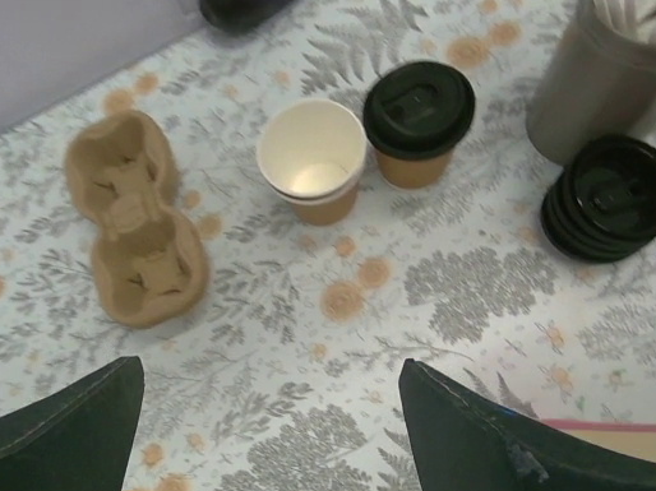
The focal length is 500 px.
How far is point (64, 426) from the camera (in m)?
0.096
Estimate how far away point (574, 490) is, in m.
0.065
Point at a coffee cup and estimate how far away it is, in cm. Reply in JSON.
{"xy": [420, 107], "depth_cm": 39.1}
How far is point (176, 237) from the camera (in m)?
0.459
